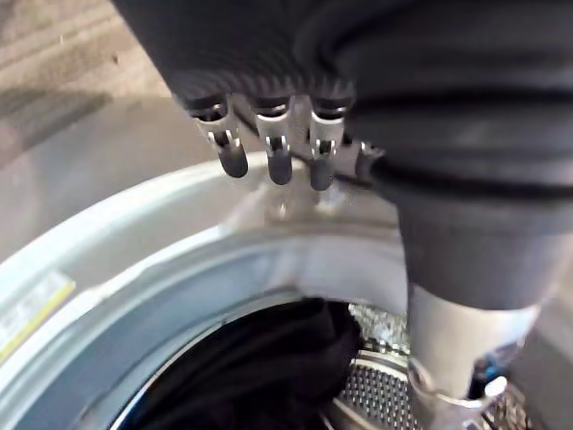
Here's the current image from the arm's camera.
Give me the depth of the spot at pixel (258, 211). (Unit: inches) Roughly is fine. About 8 inches from the camera.
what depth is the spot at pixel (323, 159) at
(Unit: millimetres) About 171 millimetres from the camera.
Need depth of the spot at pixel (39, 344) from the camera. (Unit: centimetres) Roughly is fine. 15 centimetres.
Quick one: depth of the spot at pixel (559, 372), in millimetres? I'd estimate 123 millimetres.
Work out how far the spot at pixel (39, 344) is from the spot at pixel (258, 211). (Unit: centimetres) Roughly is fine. roughly 14 centimetres
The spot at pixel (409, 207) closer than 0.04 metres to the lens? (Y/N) N.
